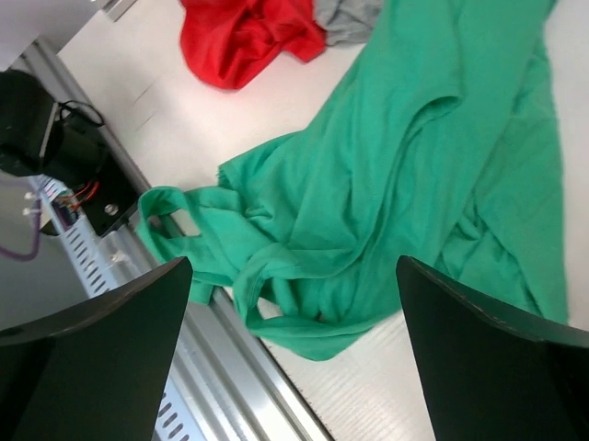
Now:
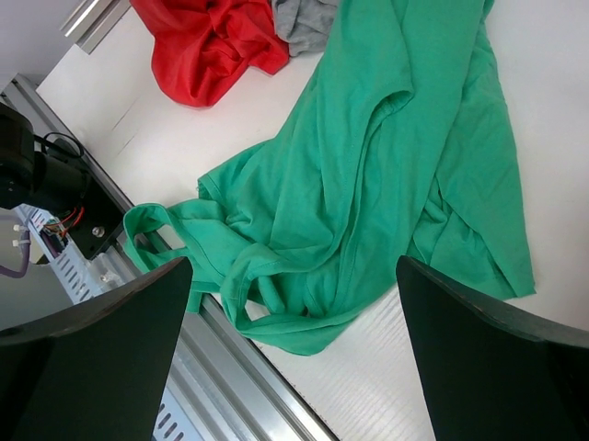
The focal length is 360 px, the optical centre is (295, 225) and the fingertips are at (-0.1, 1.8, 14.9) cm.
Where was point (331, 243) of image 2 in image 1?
[354, 248]
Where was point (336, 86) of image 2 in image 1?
[377, 83]
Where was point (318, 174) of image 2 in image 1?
[348, 175]
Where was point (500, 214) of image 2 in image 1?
[538, 238]
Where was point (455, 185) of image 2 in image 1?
[493, 202]
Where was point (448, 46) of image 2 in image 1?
[504, 51]
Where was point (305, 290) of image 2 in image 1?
[321, 295]
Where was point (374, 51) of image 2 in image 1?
[422, 50]
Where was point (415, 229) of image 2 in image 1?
[445, 244]
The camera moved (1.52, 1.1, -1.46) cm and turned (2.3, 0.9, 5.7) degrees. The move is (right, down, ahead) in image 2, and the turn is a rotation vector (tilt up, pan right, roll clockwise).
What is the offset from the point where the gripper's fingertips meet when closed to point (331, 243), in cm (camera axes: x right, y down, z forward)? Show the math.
Match in image 1: (354, 248)
Lens distortion: small
Without the rotation = (354, 248) rotated by (-2.3, -0.9, -5.7) degrees = (351, 257)
Parallax in x = 351 − 331 = 20 px
Pixels from centre = 351 − 295 = 56 px
Depth = (focal length × move right − pixels from centre × move ahead) ÷ parallax = (360 × 1.52 − 56 × (-1.46)) ÷ 20 = (547.2 − (-81.76)) ÷ 20 = 628.96 ÷ 20 = 31.4 cm
Right of the camera = (x − centre x) × depth ÷ focal length = (331 − 295) × 31.4 ÷ 360 = 3.1 cm
Down from the camera = (y − centre y) × depth ÷ focal length = (243 − 225) × 31.4 ÷ 360 = 1.6 cm
From the fingertips = (right, down, depth) − fingertips = (3.1, 1.6, 31.4) − (-0.1, 1.8, 14.9) = (3.2, -0.2, 16.5) cm
If I closed now, would that point be between the fingertips? no
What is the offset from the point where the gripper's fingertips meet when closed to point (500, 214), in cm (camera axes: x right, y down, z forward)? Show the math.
Match in image 1: (538, 238)
Lens distortion: small
Without the rotation = (538, 238) rotated by (-2.3, -0.9, -5.7) degrees = (531, 229)
Parallax in x = 531 − 500 = 31 px
Pixels from centre = 531 − 295 = 236 px
Depth = (focal length × move right − pixels from centre × move ahead) ÷ parallax = (360 × 1.52 − 236 × (-1.46)) ÷ 31 = (547.2 − (-344.56)) ÷ 31 = 891.76 ÷ 31 = 28.8 cm
Right of the camera ≈ 16.6 cm
Down from the camera ≈ -0.9 cm
From the fingertips = (right, down, depth) − fingertips = (16.6, -0.9, 28.8) − (-0.1, 1.8, 14.9) = (16.7, -2.7, 13.9) cm
If I closed now, would that point be between the fingertips? no
